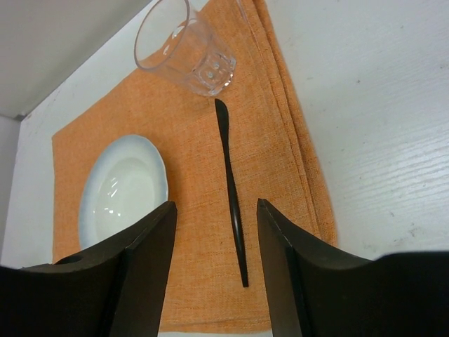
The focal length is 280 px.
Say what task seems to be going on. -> setting or clearing a table
teleop check: sideways distance from claw to the utensil at (231, 182) in m? -> Right 0.011 m.
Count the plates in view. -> one
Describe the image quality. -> slightly soft and low resolution, evenly lit
